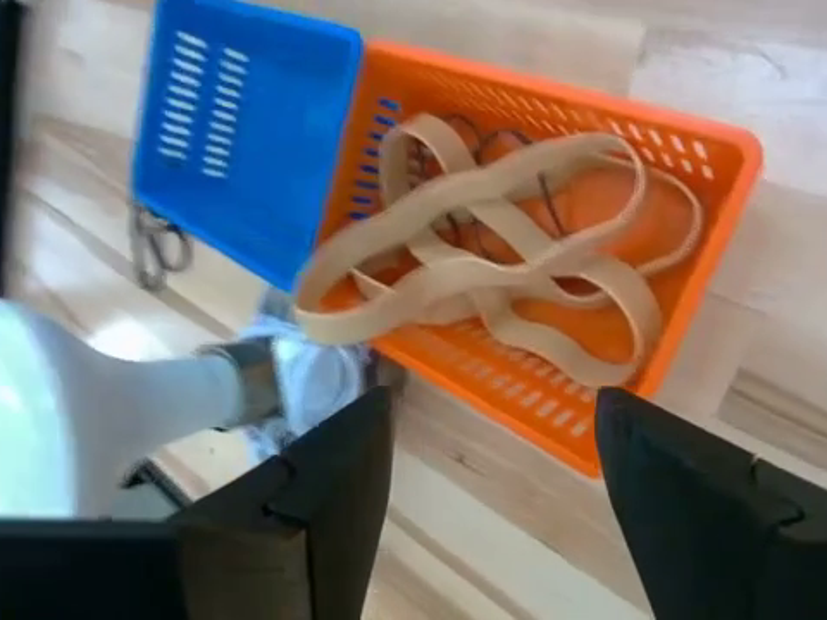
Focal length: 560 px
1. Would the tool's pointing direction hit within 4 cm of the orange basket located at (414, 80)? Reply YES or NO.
NO
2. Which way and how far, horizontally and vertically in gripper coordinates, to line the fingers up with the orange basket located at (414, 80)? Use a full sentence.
To line the gripper up with the orange basket located at (414, 80) in its own frame, it should move 0.023 m left and 0.065 m up.
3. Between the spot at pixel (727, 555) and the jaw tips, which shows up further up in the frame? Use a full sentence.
The jaw tips are further up in the frame.
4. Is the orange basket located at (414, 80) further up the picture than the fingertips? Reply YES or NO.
YES.
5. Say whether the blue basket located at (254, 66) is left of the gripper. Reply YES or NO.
YES
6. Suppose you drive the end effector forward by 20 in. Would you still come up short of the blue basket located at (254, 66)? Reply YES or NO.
NO
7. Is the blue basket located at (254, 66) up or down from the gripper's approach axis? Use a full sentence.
In the tool frame, pointing straight at the blue basket located at (254, 66) requires the gripper to move up.
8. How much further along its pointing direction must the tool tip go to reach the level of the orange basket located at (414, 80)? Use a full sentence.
Along where the gripper points, the separation between its tips and the orange basket located at (414, 80) is 0.153 m.
